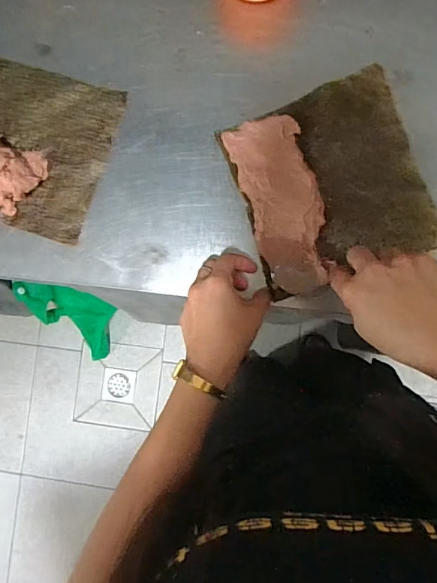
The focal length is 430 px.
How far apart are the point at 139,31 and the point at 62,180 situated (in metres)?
0.194

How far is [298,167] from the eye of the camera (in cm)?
46.2

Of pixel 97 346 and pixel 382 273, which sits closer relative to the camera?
pixel 382 273

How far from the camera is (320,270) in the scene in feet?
1.476

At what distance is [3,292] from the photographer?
3.477 feet

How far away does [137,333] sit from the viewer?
1308mm

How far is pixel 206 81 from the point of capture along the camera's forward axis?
481 mm

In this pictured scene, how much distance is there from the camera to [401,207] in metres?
0.460

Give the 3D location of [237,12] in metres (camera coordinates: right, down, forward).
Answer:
(0.021, -0.316, 0.485)

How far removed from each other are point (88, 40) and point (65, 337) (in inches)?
38.02

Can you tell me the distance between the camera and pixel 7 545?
1.267 m

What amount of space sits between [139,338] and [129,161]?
89.2cm

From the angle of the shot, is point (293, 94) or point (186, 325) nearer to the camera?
point (186, 325)

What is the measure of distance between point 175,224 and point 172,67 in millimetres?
181

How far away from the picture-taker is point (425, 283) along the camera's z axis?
12.81 inches

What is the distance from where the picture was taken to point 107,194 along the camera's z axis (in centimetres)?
48.0

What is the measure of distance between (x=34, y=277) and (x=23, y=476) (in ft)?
3.518

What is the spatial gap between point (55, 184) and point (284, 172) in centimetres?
25.7

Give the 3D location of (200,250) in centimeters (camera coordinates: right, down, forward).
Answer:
(-2.1, -4.6, 47.7)

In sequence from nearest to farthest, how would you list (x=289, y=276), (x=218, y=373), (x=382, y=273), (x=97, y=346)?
(x=382, y=273) < (x=218, y=373) < (x=289, y=276) < (x=97, y=346)

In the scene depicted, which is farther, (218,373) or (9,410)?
(9,410)

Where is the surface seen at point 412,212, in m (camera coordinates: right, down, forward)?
(0.199, -0.082, 0.458)

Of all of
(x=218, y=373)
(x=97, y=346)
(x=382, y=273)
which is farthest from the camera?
(x=97, y=346)
